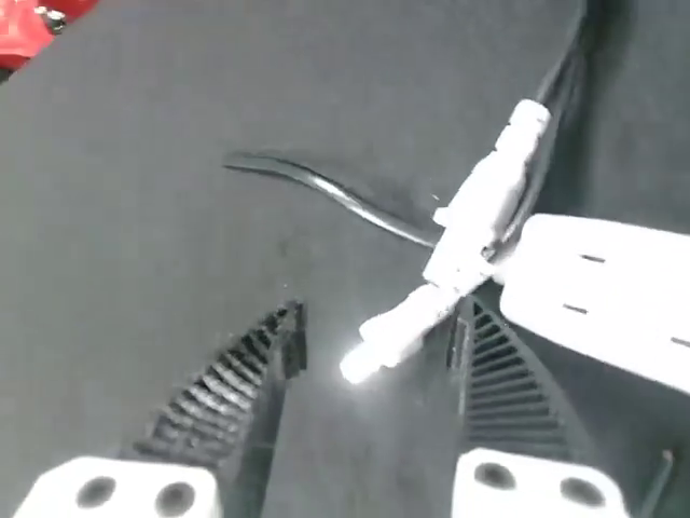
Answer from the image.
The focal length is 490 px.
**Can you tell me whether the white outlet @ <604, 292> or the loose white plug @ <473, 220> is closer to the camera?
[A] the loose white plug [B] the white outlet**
B

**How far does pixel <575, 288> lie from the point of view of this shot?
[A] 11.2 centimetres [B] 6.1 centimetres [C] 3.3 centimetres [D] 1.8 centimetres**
A

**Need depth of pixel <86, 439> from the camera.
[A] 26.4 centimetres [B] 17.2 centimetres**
A

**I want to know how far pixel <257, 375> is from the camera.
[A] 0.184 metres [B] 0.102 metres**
B

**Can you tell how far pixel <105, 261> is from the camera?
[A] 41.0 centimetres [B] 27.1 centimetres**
B

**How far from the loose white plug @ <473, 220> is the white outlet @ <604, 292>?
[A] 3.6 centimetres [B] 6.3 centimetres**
A

